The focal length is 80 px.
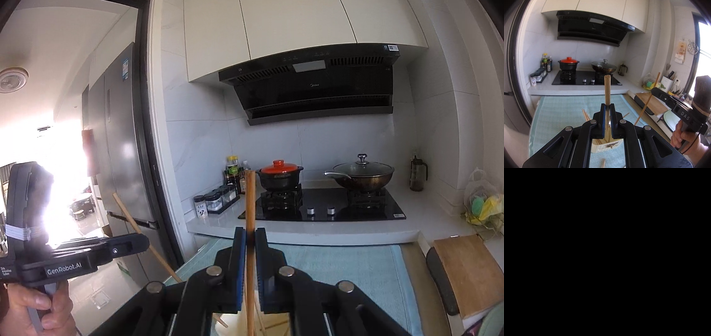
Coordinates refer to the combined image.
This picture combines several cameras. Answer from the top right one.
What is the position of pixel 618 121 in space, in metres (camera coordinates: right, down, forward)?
(0.012, 0.039, 0.080)

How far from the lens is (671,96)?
125 millimetres

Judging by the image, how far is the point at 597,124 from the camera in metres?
0.077

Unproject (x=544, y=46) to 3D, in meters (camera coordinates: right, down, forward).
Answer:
(-0.831, -0.523, 0.726)

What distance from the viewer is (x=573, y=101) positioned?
1.901ft

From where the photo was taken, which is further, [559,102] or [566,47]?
[566,47]

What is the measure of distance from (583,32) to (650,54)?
2.841 feet

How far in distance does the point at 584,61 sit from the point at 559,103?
29.70 inches

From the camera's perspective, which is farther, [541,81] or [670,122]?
[541,81]

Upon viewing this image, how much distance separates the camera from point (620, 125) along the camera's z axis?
74 millimetres

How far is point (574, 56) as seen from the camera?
99.9 cm

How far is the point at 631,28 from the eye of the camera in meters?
0.727

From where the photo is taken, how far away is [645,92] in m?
0.853

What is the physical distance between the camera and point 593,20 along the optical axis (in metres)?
0.636

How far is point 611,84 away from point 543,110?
70.3cm

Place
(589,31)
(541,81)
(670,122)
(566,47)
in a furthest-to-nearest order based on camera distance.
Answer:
(566,47) → (589,31) → (541,81) → (670,122)

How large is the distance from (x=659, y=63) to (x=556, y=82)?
3.974 ft
